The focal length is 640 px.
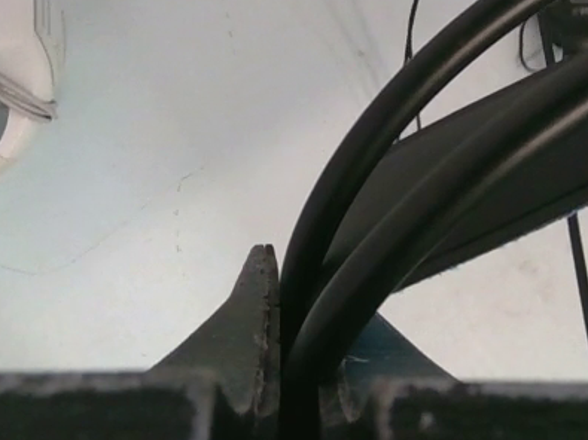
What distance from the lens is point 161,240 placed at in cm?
48.2

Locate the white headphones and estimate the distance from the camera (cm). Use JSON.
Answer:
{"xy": [18, 2], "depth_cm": 39.9}

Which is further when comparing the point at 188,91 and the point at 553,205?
the point at 188,91

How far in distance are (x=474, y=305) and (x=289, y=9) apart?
27.7cm

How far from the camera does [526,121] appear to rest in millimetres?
74

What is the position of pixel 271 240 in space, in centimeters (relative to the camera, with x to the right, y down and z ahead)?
(-1.6, 1.5, 48.9)

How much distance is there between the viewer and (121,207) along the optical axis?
0.482 m

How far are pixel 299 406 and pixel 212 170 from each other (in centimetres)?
41.6

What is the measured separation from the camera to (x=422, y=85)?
95 millimetres

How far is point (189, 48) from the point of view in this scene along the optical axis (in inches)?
19.64

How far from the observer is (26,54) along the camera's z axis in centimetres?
41.0

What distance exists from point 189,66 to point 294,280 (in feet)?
1.383

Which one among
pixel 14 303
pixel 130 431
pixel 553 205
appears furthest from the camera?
pixel 14 303

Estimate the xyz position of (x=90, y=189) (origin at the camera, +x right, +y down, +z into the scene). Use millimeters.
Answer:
(-152, -23, 481)

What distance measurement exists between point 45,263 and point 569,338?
1.321 feet

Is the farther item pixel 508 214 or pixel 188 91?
pixel 188 91

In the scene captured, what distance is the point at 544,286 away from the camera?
0.503m

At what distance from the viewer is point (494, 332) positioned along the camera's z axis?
1.629 feet
